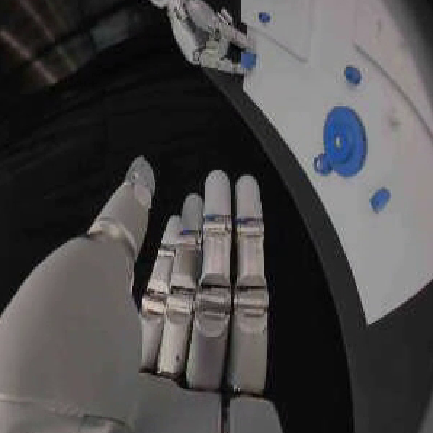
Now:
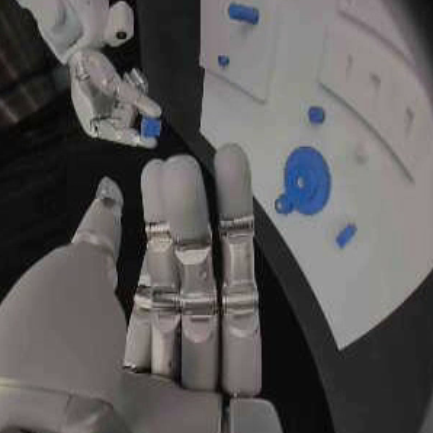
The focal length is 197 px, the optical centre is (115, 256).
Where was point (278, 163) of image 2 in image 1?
[317, 121]
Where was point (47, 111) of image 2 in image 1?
[85, 71]
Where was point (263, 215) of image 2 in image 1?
[301, 172]
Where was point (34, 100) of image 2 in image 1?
[72, 62]
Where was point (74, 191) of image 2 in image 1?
[115, 149]
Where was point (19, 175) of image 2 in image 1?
[60, 134]
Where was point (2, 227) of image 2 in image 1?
[43, 183]
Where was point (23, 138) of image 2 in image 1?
[63, 99]
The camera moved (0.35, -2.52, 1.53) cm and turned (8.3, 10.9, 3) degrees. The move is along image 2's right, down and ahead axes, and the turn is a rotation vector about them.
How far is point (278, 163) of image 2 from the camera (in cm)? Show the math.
In image 1: (317, 121)
Lens distortion: too large to triangulate
Estimated depth ≈ 18.8 cm
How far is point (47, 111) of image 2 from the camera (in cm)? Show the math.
In image 1: (85, 71)
Lens distortion: too large to triangulate
Estimated depth ≈ 117.6 cm
